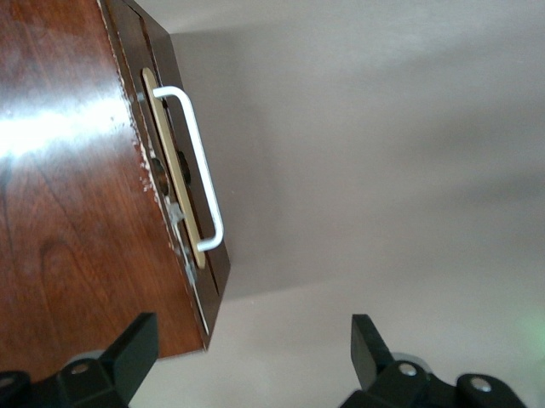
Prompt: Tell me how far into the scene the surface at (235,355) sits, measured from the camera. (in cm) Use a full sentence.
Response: The estimated depth of the surface at (235,355) from the camera is 55.6 centimeters.

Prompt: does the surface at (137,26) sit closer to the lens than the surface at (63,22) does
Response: nope

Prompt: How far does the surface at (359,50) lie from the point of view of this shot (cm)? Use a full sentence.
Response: Seen from the camera, the surface at (359,50) lies at a depth of 44.4 centimeters.

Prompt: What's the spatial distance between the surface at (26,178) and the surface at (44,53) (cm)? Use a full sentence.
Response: The distance separating the surface at (26,178) and the surface at (44,53) is roughly 10.1 centimeters.

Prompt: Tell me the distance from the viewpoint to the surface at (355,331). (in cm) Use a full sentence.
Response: The distance from the camera to the surface at (355,331) is 14.1 centimeters.

